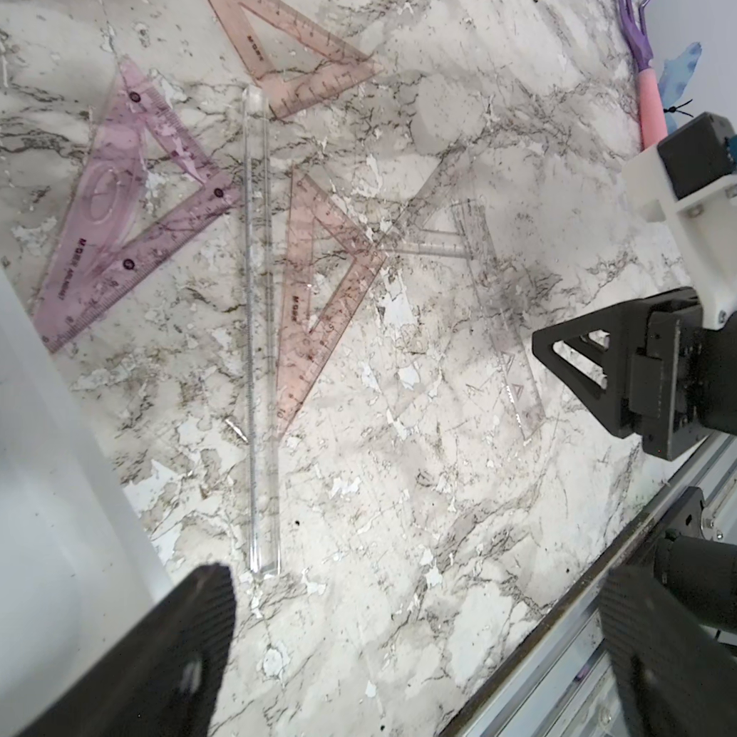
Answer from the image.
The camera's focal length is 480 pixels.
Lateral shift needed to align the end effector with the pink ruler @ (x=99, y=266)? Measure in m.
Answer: 0.125 left
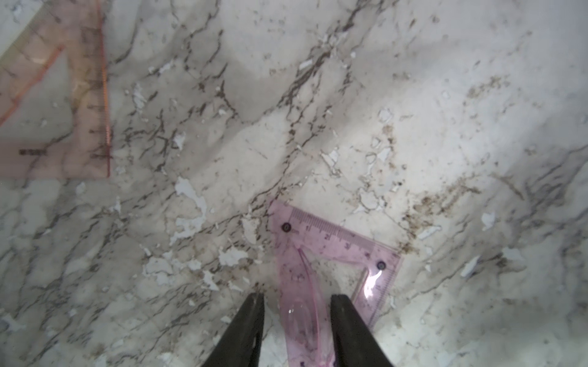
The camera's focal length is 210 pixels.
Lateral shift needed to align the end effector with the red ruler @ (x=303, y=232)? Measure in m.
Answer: 0.003 right
